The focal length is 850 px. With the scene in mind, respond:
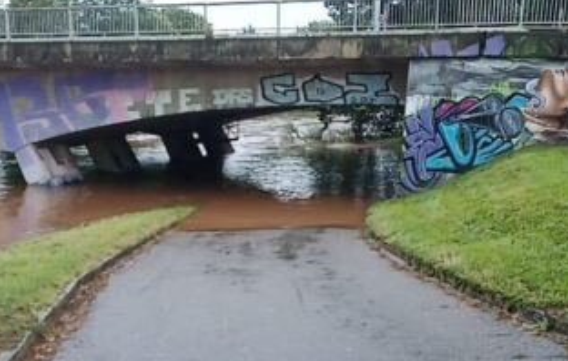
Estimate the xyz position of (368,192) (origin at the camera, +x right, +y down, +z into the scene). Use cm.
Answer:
(259, 38, 2637)

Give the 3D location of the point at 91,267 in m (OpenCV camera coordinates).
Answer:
(-2.67, 1.20, 11.64)

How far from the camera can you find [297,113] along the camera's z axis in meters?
73.5

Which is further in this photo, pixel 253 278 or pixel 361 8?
pixel 361 8

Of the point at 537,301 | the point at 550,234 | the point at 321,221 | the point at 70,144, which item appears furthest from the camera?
the point at 70,144

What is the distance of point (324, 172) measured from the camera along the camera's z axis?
32246 millimetres

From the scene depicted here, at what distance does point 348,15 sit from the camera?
22450 millimetres

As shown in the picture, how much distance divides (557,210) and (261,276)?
4448 mm

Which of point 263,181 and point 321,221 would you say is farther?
point 263,181

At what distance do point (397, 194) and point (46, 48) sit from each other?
34.5 feet

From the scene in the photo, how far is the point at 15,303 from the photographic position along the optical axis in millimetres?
8522

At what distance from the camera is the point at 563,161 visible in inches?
668

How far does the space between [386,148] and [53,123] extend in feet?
68.3

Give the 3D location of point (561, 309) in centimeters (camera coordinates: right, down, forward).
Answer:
(268, 125, 834)

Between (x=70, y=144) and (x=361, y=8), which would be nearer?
(x=361, y=8)

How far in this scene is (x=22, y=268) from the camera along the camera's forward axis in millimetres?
10797

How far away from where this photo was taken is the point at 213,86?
2451 cm

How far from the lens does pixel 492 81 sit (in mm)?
20552

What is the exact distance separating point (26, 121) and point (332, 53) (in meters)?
9.84

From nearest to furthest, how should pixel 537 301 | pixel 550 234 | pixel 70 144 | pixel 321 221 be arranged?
pixel 537 301 → pixel 550 234 → pixel 321 221 → pixel 70 144

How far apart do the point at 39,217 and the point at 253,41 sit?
7230mm

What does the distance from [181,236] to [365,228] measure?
373cm

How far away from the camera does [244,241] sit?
1579 cm
